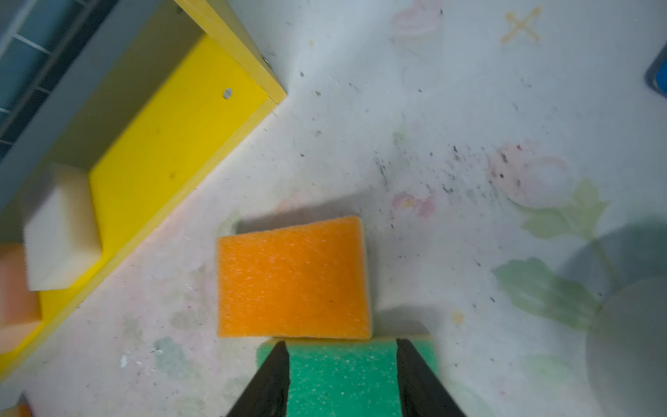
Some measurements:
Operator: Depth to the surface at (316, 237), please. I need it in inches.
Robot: 5.9 in
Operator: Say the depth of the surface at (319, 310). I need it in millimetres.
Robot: 143 mm
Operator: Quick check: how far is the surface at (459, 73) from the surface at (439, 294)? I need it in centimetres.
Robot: 13.6 cm
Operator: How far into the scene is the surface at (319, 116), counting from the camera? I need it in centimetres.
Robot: 18.8 cm
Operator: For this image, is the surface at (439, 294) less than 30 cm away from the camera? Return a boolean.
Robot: True
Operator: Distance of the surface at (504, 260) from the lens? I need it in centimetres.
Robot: 13.6 cm
